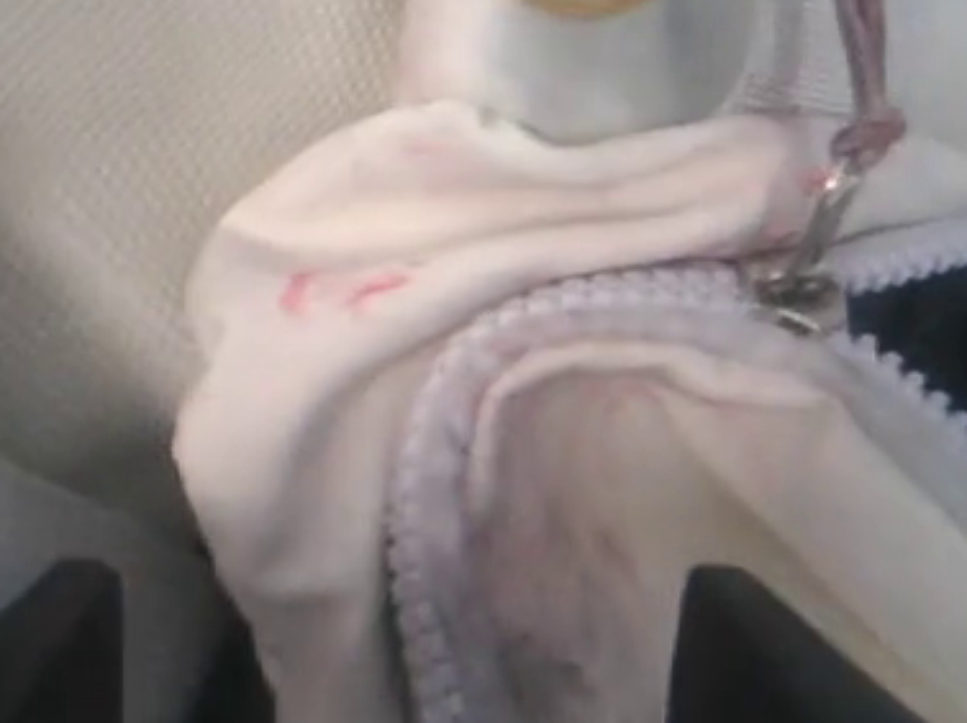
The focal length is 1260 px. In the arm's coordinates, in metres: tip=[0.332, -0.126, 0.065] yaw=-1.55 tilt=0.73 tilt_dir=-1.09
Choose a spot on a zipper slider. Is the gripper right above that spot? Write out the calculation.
Zipper slider: pixel (801, 273)
Where the gripper would land: (350, 617)
Gap right in the image ≈ 0.043 m
Gap up in the image ≈ 0.034 m
Image right, in the arm's axes = (cos(yaw), sin(yaw)) = (cos(-1.55), sin(-1.55)) = (0.021, -1.000)
Image up, in the arm's axes = (-sin(yaw), cos(yaw)) = (1.000, 0.021)
Move = gap right · image right + gap up · image up = 0.043 · (0.021, -1.000) + 0.034 · (1.000, 0.021) = (0.035, -0.042) m
Target = tip + move = (0.332, -0.126) + (0.035, -0.042) = (0.367, -0.168) m
Length of the move = √(0.035² + (-0.042)²) = 0.055 m
Lined up (within 0.02 m)? 0.055 ≥ 0.02, so no
